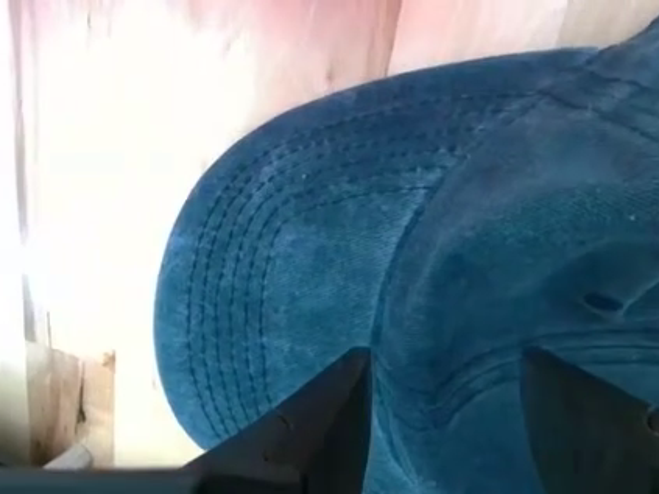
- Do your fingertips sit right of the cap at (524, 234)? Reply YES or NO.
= NO
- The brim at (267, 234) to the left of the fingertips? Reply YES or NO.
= YES
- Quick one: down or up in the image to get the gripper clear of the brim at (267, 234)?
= down
